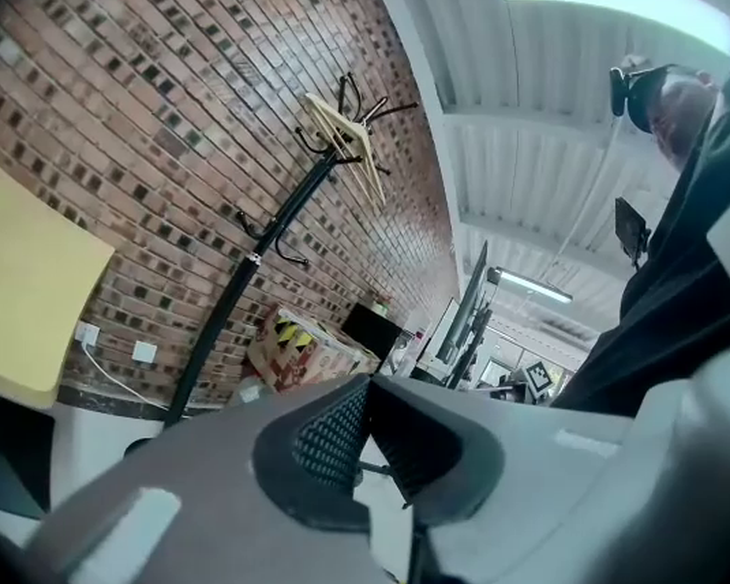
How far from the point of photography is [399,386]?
0.099 m

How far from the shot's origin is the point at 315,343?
0.785 meters

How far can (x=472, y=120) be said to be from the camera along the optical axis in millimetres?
1256

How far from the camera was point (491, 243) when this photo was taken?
2975mm

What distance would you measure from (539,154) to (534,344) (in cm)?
516.3

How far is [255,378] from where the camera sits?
93.1 centimetres

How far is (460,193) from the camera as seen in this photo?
241.8cm

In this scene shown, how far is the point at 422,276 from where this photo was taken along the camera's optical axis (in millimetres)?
2320

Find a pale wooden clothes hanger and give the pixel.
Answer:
[343,145]

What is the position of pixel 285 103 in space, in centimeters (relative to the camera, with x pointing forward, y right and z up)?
(59.2, -31.8, 73.8)

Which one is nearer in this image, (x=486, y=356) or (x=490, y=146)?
(x=490, y=146)

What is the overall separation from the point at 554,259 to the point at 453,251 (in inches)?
57.99

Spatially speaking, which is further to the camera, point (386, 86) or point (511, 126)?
point (511, 126)

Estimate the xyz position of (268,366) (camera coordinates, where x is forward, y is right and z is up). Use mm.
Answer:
(851, -428, -335)

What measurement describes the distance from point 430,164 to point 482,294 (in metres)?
1.150

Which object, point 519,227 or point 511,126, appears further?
point 519,227

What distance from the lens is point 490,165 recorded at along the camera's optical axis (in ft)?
5.757

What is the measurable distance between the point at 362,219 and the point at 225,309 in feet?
3.024
